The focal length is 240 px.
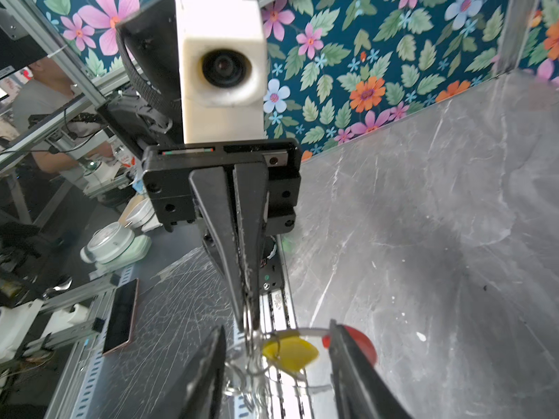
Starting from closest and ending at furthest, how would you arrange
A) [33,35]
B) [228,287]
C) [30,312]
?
1. [228,287]
2. [33,35]
3. [30,312]

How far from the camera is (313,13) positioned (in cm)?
53.4

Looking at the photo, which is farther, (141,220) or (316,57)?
(141,220)

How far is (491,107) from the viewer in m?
0.58

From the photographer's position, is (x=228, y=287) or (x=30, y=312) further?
(x=30, y=312)

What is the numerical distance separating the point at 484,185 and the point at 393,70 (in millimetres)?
374

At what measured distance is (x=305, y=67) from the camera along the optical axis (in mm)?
609

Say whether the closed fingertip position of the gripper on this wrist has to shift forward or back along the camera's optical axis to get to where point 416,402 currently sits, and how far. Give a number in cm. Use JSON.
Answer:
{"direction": "forward", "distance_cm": 23.1}

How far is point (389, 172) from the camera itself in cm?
57.2

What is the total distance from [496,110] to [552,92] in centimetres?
11.5

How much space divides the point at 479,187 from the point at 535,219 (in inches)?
3.79

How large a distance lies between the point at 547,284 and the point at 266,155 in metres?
0.46

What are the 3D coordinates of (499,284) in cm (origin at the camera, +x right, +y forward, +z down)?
(33.7, 36.8, 10.8)

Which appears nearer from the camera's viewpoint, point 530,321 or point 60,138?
point 530,321

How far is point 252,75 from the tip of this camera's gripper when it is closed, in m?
0.10

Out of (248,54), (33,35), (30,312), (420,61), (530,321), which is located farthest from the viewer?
(30,312)

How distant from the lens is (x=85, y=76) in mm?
521

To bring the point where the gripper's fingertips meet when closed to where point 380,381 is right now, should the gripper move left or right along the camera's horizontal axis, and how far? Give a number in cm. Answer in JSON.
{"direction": "right", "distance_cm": 3.0}

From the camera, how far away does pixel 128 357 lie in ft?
1.72

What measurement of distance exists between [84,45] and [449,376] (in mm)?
878

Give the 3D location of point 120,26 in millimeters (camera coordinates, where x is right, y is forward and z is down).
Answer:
(-104, 149, -112)

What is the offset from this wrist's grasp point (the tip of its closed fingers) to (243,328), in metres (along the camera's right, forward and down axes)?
(-0.015, 0.016, 0.004)

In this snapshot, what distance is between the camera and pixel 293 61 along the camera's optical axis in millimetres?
595

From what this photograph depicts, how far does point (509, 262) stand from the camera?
38.0 cm

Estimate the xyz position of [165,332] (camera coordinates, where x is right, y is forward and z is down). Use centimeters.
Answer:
(-25.1, 52.7, 25.5)

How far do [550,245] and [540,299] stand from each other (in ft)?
0.30

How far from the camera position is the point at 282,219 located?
0.605 ft
